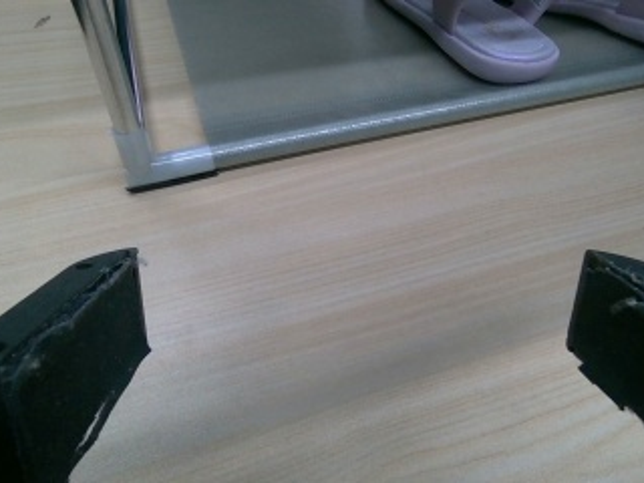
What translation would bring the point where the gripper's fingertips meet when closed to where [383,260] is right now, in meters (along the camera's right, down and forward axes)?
(0.015, 0.000, 0.051)

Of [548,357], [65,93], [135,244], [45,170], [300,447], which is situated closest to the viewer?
[300,447]

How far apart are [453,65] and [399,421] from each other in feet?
0.649

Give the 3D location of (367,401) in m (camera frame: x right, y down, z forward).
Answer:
(0.014, 0.048, 0.132)

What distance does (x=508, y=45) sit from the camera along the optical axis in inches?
8.97

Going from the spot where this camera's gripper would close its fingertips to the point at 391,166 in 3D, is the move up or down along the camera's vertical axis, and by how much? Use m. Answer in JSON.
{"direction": "up", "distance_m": 0.041}

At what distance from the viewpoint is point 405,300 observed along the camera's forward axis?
0.507 ft

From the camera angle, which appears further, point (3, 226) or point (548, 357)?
point (3, 226)

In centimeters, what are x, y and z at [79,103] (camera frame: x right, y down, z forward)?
(-12.1, -6.9, 21.6)

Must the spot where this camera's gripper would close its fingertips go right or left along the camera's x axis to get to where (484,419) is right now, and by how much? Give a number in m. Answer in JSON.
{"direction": "right", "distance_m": 0.040}

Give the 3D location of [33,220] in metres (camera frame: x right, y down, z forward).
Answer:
(-0.114, -0.008, 0.170)

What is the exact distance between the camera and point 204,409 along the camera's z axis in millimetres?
129

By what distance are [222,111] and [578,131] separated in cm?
17.7

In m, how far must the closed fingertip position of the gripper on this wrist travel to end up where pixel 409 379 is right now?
0.047

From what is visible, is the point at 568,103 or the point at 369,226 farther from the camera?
the point at 568,103

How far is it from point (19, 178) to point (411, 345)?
175 mm

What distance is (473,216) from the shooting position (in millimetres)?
181

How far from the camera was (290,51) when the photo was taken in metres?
0.250

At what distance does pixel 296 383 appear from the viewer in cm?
13.5

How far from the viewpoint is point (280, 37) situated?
0.855 feet

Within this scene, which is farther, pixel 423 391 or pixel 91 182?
pixel 91 182

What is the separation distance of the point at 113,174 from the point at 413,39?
189mm

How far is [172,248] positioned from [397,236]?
0.284 ft

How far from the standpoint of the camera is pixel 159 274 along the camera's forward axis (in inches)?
6.16

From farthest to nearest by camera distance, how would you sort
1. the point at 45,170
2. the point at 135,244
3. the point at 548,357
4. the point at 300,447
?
the point at 45,170 > the point at 135,244 > the point at 548,357 > the point at 300,447

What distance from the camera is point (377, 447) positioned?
0.124m

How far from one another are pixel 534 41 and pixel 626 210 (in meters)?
0.106
